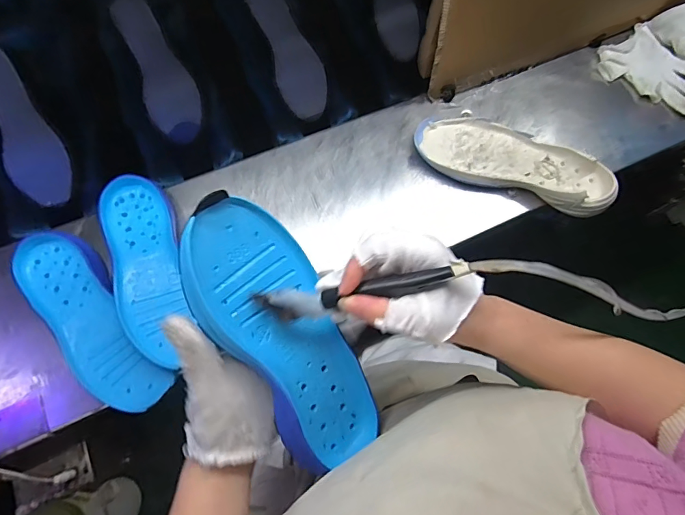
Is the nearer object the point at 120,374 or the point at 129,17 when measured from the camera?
the point at 120,374

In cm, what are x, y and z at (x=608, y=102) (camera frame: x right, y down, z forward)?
(44.3, -25.9, 65.0)

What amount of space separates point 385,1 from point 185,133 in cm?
39.5

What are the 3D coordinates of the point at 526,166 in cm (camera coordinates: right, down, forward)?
(26.7, -13.3, 58.9)

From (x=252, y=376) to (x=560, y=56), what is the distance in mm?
688

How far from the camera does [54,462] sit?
59.1 centimetres

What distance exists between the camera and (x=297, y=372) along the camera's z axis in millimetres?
372

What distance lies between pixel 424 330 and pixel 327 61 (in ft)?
1.819

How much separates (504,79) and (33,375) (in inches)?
29.56

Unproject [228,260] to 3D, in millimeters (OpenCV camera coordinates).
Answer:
(-83, 0, 337)

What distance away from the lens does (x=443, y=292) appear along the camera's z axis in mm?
309

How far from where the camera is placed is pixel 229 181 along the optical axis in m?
0.616

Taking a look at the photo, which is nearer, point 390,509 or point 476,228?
point 390,509

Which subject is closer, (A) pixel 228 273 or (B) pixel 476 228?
(A) pixel 228 273

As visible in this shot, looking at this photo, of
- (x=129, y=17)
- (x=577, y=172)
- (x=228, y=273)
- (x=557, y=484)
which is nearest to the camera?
(x=557, y=484)

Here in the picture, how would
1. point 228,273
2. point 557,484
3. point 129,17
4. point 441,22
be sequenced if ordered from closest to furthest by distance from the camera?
1. point 557,484
2. point 228,273
3. point 441,22
4. point 129,17

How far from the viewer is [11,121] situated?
643 millimetres

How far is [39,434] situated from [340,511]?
442 mm

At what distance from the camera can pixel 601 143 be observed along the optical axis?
0.618 m

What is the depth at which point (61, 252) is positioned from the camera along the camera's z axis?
0.569m

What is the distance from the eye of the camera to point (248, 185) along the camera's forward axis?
0.613 metres

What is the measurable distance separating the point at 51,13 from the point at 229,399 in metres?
0.779

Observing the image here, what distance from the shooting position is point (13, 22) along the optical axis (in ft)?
2.471
